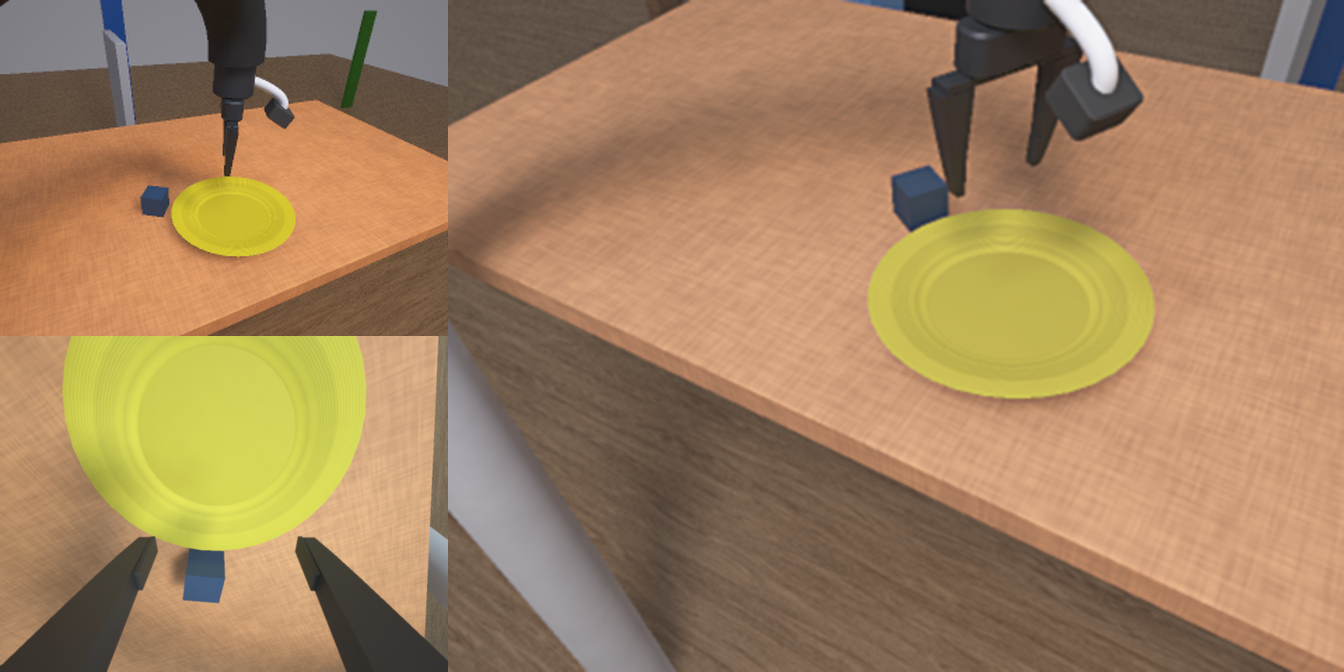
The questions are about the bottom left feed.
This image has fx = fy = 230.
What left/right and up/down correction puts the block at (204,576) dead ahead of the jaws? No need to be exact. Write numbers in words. left by two centimetres, down by ten centimetres
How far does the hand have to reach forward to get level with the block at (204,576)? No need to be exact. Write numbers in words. eight centimetres
